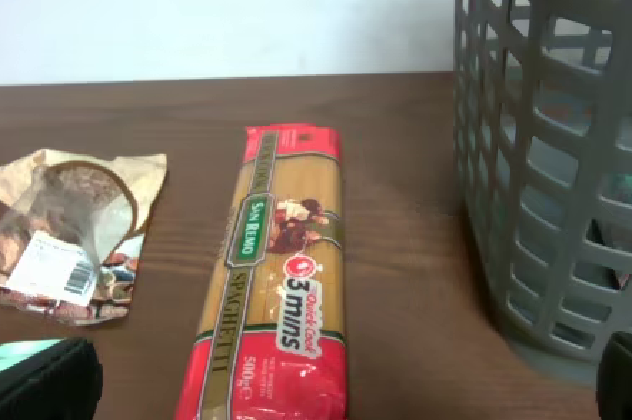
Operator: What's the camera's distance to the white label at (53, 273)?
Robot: About 306 mm from the camera.
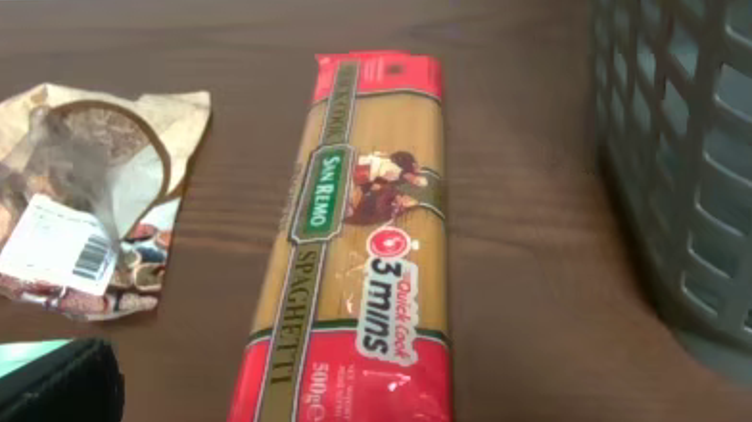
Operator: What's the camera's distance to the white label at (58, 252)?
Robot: About 306 mm from the camera.
